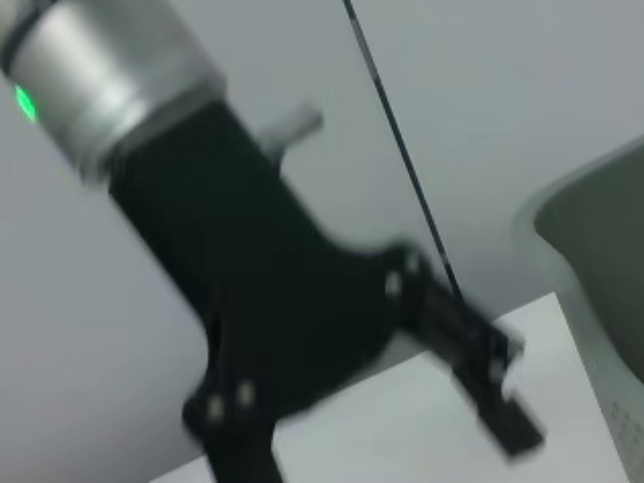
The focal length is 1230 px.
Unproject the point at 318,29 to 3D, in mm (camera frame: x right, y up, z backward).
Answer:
(-2, 137, -792)

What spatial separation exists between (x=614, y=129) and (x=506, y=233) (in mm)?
101

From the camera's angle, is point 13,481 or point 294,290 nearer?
point 294,290

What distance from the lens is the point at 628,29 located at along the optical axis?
0.82m

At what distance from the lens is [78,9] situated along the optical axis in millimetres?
393

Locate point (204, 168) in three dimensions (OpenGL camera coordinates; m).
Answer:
(-0.038, 0.024, -0.399)

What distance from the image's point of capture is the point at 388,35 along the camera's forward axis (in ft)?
2.63

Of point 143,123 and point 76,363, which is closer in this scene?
point 143,123

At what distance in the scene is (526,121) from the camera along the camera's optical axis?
836 mm

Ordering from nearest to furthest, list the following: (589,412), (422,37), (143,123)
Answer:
(143,123) < (589,412) < (422,37)

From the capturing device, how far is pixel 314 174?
0.82 meters

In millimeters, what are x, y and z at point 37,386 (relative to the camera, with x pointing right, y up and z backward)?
(-194, -99, -842)

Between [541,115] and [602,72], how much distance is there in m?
0.05

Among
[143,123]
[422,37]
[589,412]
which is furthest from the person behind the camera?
[422,37]

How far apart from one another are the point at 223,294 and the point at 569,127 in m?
0.50

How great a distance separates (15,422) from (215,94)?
0.51 meters

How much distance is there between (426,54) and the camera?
2.655ft

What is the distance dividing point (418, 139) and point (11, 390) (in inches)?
12.78

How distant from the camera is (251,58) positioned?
0.79 metres

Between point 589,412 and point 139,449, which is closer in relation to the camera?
point 589,412

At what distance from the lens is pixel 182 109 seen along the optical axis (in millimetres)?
399

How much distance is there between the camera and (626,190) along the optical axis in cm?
50.7

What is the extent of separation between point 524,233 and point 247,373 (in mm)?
130
